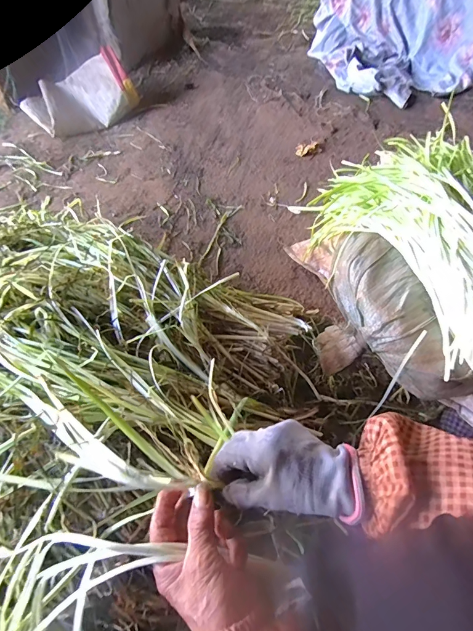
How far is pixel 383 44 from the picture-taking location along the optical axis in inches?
59.79

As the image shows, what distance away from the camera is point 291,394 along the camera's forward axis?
0.674m

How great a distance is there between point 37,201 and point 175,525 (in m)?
1.068

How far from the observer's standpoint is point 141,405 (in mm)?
437

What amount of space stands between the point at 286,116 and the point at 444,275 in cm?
100.6

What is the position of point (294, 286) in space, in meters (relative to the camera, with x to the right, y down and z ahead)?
(0.141, -0.070, 0.877)

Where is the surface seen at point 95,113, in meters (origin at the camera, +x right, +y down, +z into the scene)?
(-0.507, -0.726, 1.287)

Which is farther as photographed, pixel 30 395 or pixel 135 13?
pixel 135 13

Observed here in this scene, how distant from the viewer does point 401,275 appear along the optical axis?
61.7 centimetres

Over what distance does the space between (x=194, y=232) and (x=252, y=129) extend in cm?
54.9

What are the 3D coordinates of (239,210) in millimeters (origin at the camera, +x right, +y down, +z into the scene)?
(10, -301, 1030)

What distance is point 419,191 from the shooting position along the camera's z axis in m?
0.610

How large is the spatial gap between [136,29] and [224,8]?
0.969 metres

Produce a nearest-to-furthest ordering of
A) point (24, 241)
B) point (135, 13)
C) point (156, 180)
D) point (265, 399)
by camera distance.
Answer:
point (265, 399) < point (24, 241) < point (156, 180) < point (135, 13)

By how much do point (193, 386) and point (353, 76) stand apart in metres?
1.409

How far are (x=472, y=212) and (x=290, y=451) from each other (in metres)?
0.485

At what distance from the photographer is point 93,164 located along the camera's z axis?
118.4cm

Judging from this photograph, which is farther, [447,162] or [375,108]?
[375,108]

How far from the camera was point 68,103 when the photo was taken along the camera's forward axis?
1297mm

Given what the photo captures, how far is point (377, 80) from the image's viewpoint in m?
1.332

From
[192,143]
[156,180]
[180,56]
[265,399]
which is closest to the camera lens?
[265,399]

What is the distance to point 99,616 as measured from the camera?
423 millimetres

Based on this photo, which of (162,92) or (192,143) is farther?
(162,92)
